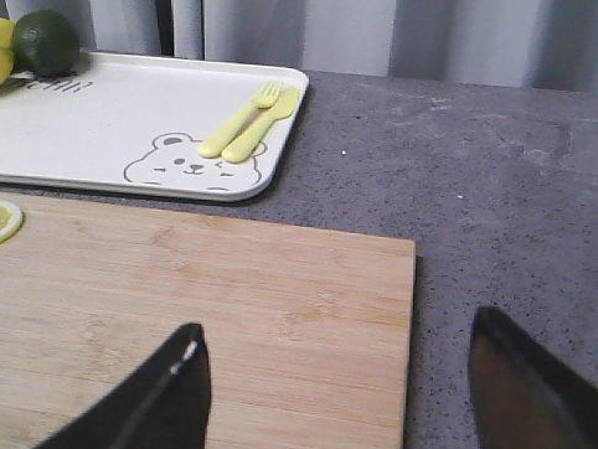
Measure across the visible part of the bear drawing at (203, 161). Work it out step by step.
Real size: about 10.1 cm
Endpoints: (143, 156), (256, 167)
Size in pixels = sqrt((256 - 143)^2 + (167 - 156)^2) = 114 px
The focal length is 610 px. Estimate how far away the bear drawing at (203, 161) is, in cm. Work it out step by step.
Distance from the camera = focal length * real size / size in pixels = 610 * 10.1 / 114 = 54.0 cm
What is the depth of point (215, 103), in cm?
62.8
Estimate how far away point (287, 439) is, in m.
0.290
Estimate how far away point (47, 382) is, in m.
0.316
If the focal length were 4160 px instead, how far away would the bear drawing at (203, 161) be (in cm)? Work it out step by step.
Distance from the camera = focal length * real size / size in pixels = 4160 * 10.1 / 114 = 368.6 cm
